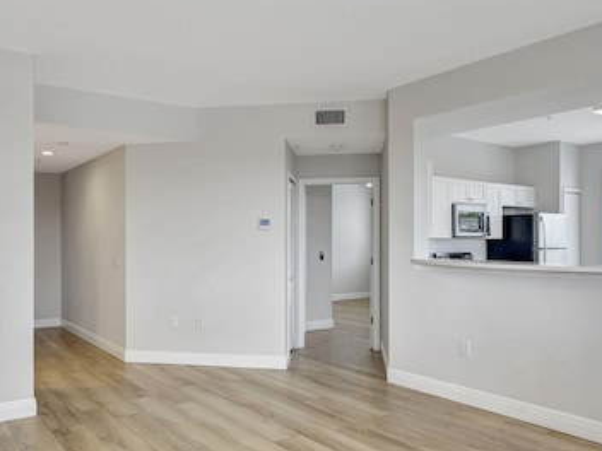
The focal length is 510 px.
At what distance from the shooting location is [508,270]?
4.06 metres

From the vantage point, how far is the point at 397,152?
4.93 metres

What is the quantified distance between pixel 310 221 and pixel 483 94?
380cm

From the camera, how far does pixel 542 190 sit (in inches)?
311

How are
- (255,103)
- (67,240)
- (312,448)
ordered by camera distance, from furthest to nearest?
(67,240) > (255,103) > (312,448)

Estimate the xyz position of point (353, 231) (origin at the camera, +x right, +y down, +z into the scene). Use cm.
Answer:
(114, 14, 1164)

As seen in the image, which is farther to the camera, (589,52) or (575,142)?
(575,142)

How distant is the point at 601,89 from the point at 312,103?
2.57 meters

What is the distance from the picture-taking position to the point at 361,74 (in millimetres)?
4523

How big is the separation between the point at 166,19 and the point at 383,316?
162 inches

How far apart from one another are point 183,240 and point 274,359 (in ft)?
5.34

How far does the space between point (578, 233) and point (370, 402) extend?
5.41m

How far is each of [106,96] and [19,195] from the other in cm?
160

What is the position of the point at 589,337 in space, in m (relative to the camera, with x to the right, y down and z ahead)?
(1.95, 0.77, 3.62)

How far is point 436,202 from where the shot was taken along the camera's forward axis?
6651mm

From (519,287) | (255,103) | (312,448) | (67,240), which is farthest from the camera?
(67,240)

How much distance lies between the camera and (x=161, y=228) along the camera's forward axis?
549cm

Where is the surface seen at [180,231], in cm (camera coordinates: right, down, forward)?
(-135, 7, 549)

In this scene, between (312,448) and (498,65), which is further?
(498,65)

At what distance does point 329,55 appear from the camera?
4048mm

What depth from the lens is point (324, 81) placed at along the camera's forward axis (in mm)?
4691

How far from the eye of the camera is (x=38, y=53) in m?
3.81

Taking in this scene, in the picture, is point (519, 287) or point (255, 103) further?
point (255, 103)
